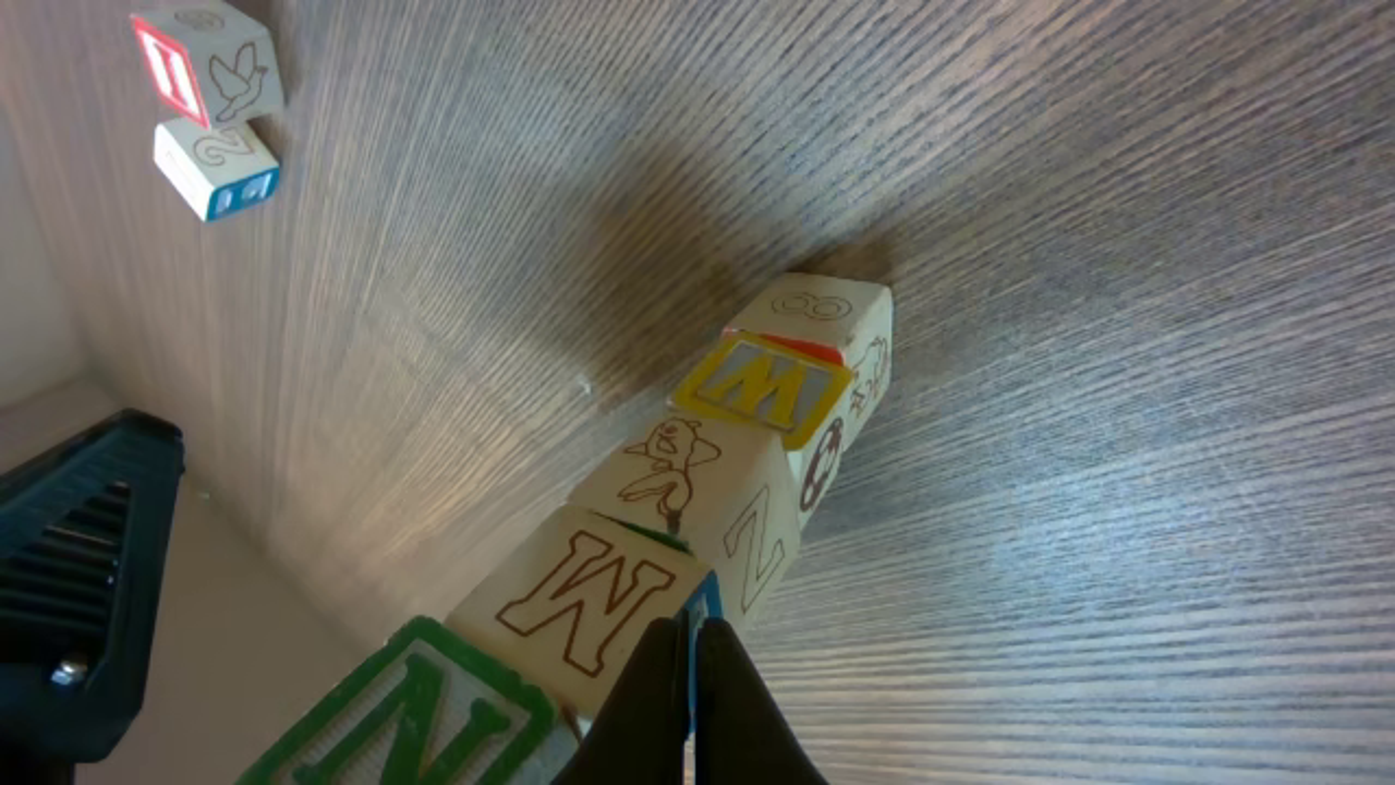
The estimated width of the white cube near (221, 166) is 1.5 in.
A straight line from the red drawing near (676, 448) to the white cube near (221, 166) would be 10.1 in long.
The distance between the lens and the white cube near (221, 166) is 10.9 in.
